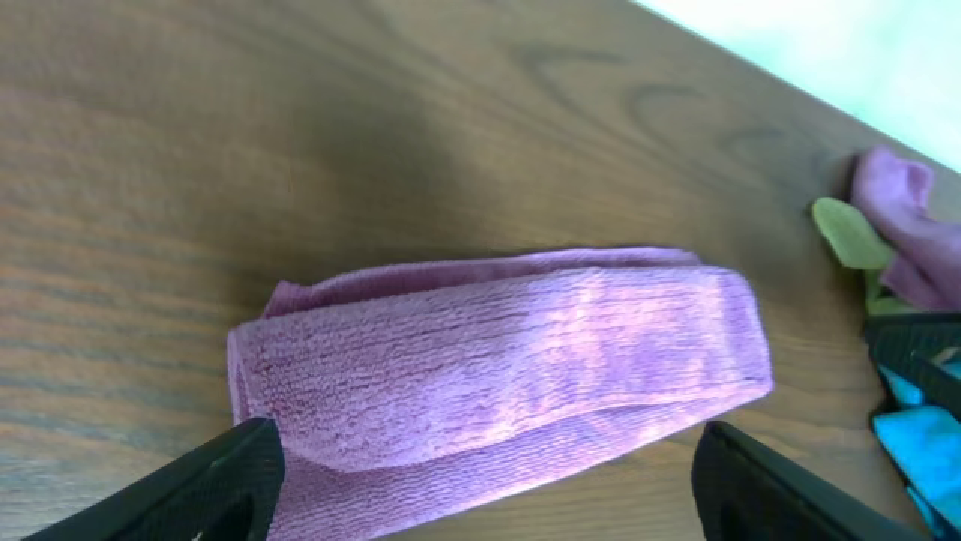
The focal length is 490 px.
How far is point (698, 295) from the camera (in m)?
0.307
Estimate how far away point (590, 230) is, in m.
0.311
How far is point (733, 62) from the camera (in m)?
0.452
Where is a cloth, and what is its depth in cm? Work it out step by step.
Location: (497, 368)
Edges: (481, 260), (518, 492)
Span in the image = sqrt((518 - 481)**2 + (492 - 260)**2) = 235 px
Physical span ~ 11.7 cm
Distance from the camera = focal length * physical span / span in the image = 490 * 11.7 / 235 = 24.4 cm
